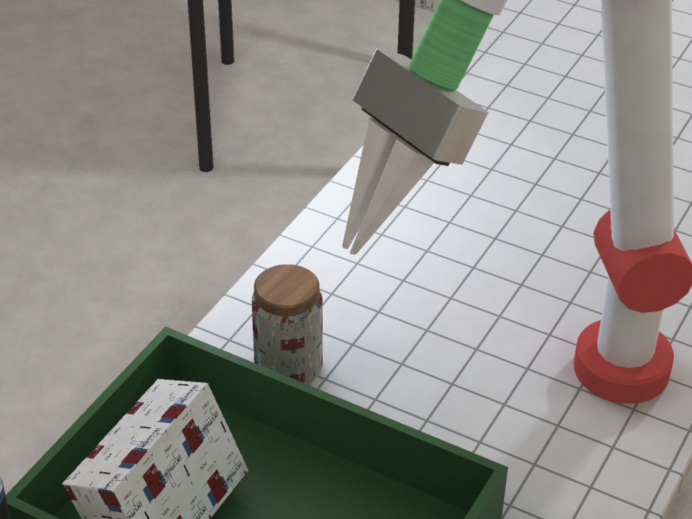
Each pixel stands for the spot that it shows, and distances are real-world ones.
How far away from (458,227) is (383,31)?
1596mm

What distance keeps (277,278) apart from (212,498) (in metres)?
0.238

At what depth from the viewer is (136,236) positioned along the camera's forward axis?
2690 millimetres

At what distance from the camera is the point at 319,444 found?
1.441 meters

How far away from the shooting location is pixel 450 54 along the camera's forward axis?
1274 millimetres

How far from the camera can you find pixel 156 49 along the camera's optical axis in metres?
3.169

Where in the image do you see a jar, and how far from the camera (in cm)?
[288, 322], 144.1 cm

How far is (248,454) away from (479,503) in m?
0.257

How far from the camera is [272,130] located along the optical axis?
294.8cm

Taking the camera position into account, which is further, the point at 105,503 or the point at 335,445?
the point at 335,445

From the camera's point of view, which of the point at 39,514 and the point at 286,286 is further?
the point at 286,286

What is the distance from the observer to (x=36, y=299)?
2.557 metres

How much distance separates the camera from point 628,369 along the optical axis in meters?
1.487

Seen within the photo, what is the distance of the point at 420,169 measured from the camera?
1.311 m

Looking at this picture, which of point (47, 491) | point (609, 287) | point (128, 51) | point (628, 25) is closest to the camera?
point (628, 25)

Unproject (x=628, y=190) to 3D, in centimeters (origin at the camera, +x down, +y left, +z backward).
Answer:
(-6.4, -26.1, -134.0)

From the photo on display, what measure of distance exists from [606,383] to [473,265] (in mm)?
246

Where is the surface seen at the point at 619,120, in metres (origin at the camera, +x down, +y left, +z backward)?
(-0.123, -0.243, -1.289)
